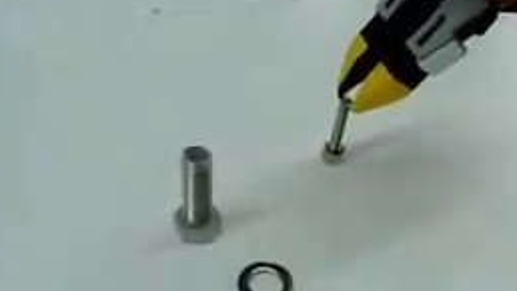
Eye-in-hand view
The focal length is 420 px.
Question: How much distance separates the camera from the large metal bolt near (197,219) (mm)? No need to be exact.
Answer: 278 mm

